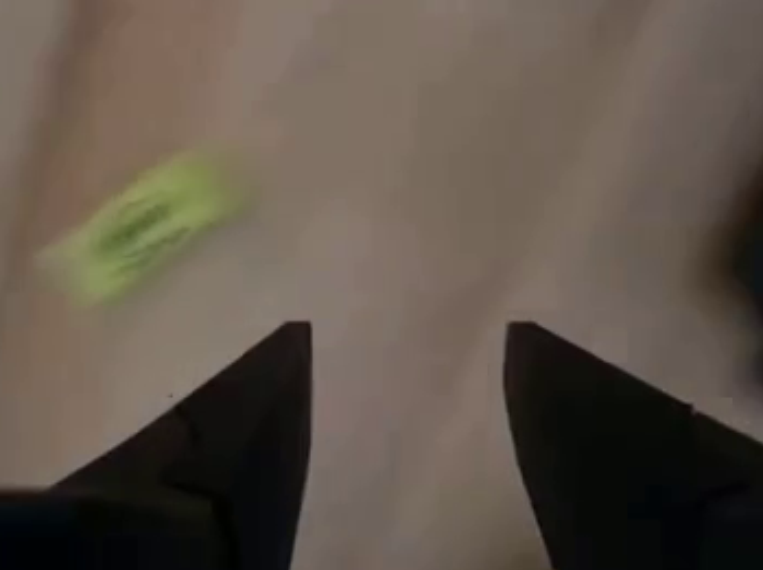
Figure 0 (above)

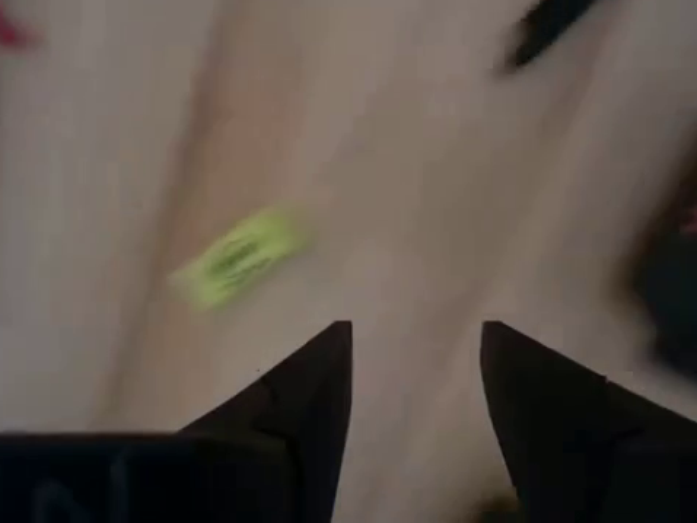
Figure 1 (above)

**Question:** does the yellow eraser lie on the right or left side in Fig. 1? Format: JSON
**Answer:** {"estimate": "left"}

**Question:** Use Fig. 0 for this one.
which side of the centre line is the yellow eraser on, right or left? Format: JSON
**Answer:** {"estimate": "left"}

